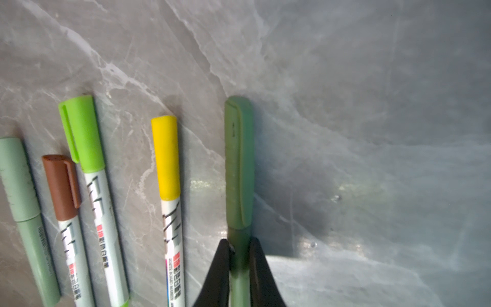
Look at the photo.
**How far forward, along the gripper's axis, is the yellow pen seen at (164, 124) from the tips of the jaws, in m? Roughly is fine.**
About 0.02 meters.

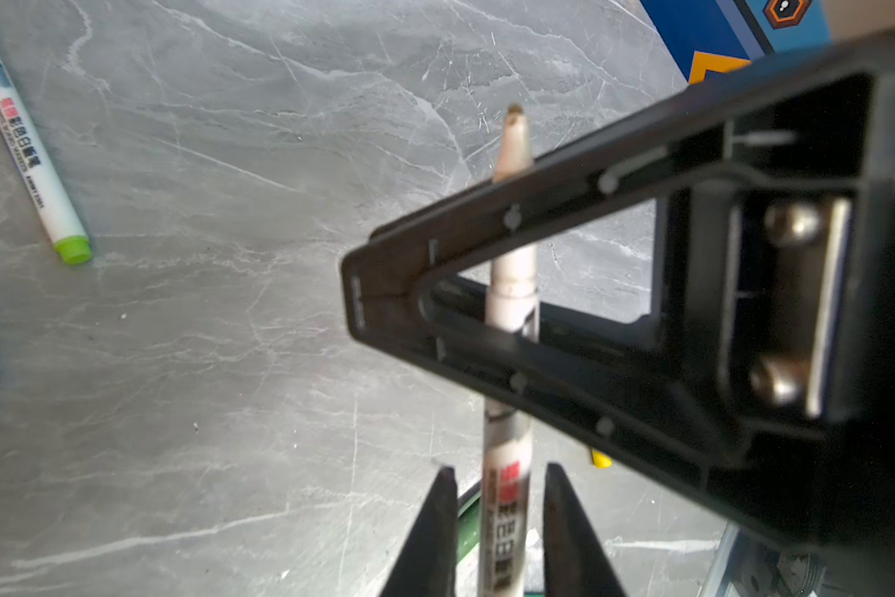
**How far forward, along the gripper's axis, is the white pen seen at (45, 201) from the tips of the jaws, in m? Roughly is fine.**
About 0.10 meters.

